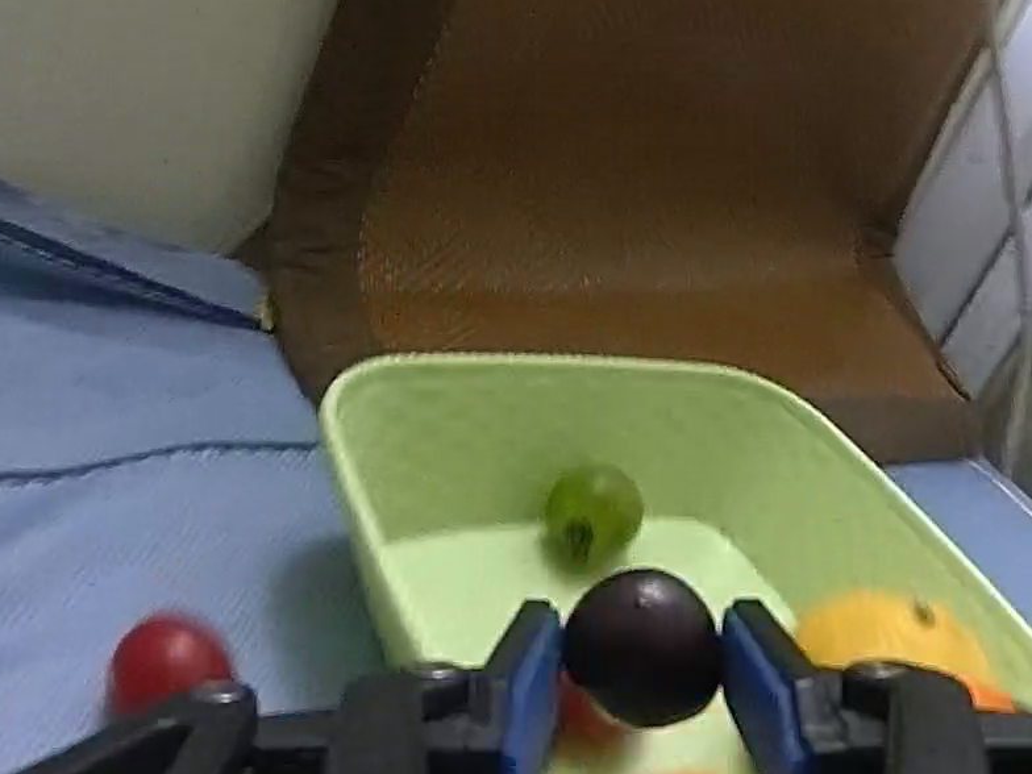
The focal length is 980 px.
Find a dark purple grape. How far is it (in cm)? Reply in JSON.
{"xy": [639, 641], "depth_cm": 14.6}
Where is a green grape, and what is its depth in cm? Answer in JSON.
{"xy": [593, 510], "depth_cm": 28.0}
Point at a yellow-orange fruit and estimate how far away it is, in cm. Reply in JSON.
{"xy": [876, 635], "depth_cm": 22.6}
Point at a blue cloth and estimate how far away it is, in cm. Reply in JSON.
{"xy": [40, 415], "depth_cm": 24.3}
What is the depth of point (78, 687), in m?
0.185
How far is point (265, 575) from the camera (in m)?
0.240
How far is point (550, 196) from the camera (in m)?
0.415
